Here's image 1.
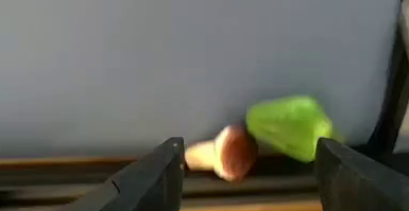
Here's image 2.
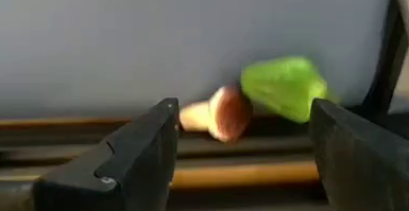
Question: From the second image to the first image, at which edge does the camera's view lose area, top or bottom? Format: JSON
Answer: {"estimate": "bottom"}

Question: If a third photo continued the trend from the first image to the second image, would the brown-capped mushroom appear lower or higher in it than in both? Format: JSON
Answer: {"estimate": "higher"}

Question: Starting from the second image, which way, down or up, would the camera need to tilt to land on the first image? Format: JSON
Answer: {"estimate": "up"}

